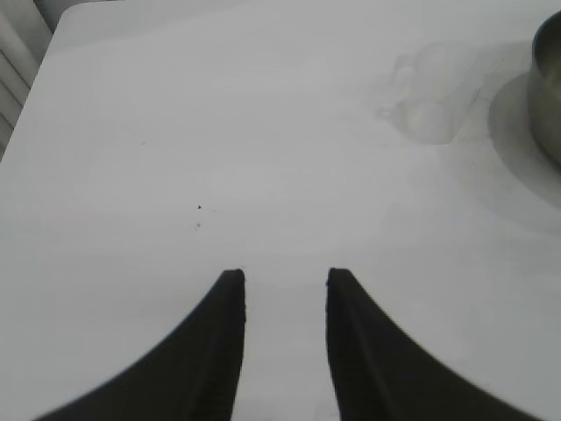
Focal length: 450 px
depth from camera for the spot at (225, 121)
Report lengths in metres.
approximately 0.491 metres

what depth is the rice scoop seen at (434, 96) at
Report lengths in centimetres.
approximately 49.0 centimetres

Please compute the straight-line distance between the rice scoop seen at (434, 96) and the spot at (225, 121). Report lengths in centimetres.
approximately 22.7 centimetres

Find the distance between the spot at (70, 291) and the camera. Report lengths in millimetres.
approximately 387 millimetres

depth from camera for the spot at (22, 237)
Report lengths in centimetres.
approximately 42.0 centimetres

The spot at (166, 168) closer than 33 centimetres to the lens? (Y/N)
N

